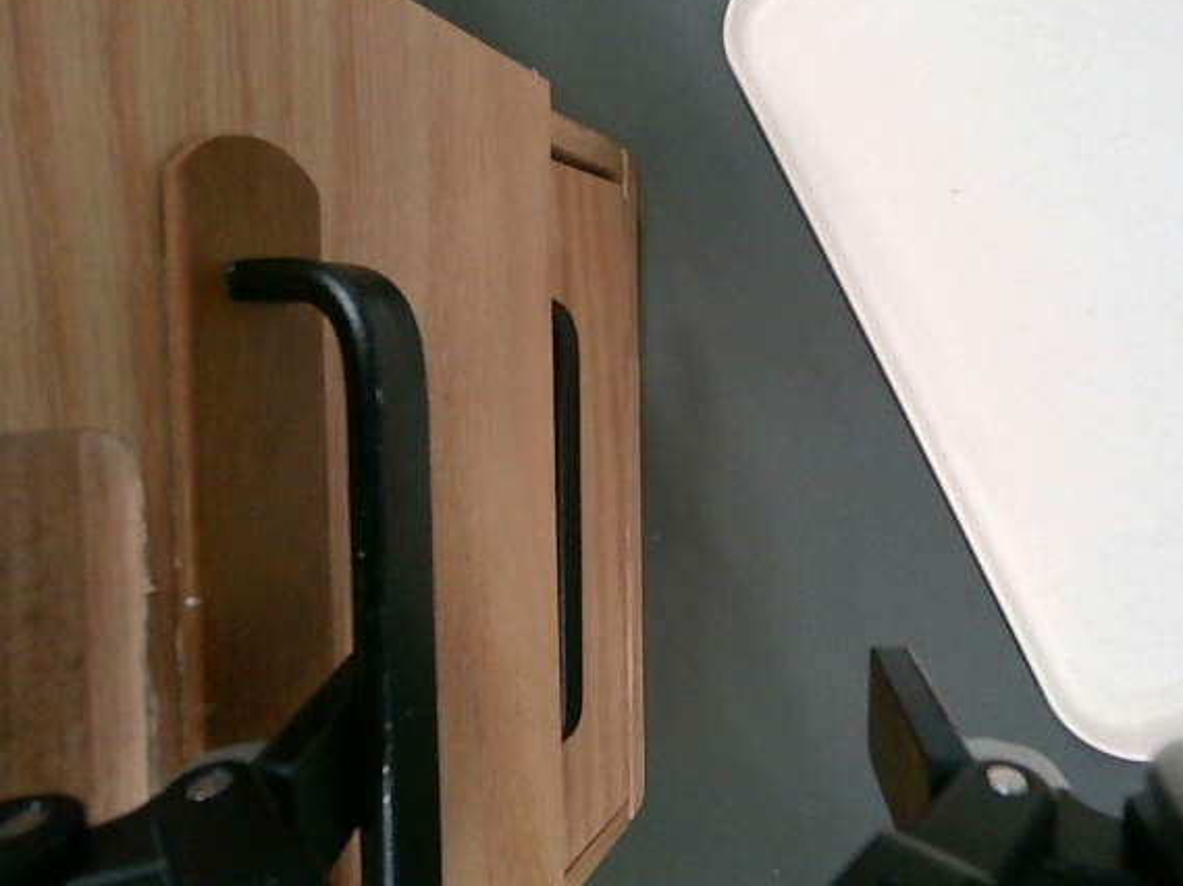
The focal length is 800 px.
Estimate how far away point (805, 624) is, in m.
0.39
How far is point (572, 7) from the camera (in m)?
0.42
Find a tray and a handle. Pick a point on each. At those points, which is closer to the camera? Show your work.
Tray: at (1042, 105), depth ≈ 33.6 cm
Handle: at (574, 564), depth ≈ 29.3 cm
Compare the depths: 29.3 < 33.6
Answer: handle
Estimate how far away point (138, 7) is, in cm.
13.7
